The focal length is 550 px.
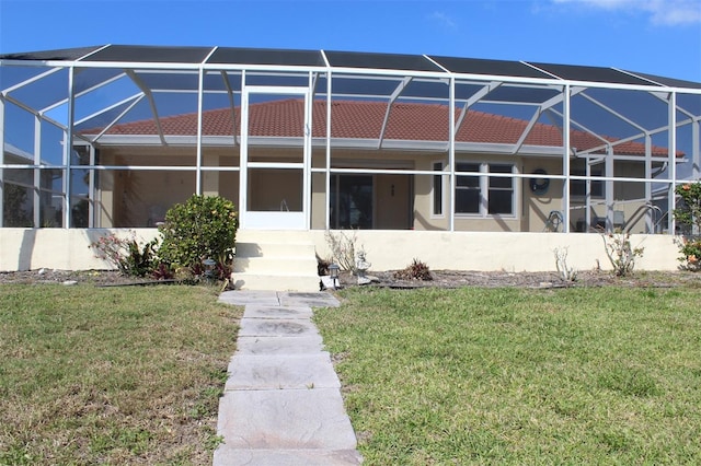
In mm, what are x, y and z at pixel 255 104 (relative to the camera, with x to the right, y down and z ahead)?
(-1748, -2374, 10172)

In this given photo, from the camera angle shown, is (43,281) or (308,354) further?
(43,281)

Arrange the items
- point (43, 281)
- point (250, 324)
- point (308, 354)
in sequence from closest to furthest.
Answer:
point (308, 354), point (250, 324), point (43, 281)

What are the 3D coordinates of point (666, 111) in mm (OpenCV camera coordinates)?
(7240, -2798, 12633)

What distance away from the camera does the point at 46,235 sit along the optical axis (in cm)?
926

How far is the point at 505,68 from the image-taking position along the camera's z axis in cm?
1110

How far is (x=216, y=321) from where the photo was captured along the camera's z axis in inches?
219

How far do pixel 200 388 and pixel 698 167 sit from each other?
12.4 meters

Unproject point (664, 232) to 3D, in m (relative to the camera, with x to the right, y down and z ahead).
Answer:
(6.65, -0.01, 11.68)

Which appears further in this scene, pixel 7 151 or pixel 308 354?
pixel 7 151

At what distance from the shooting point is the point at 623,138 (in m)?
14.9

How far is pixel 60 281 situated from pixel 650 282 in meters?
9.22

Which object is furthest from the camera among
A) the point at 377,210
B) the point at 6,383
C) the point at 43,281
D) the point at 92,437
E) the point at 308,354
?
the point at 377,210

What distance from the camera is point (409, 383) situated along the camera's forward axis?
153 inches

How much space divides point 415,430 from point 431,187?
1333cm

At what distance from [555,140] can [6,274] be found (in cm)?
1366

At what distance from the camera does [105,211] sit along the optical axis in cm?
1444

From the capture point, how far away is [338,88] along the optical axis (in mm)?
11500

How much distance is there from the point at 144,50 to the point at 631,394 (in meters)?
10.2

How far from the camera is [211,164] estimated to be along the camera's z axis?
50.3 feet

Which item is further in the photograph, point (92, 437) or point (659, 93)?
point (659, 93)

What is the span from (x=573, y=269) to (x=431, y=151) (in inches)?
267

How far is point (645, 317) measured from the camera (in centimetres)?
614
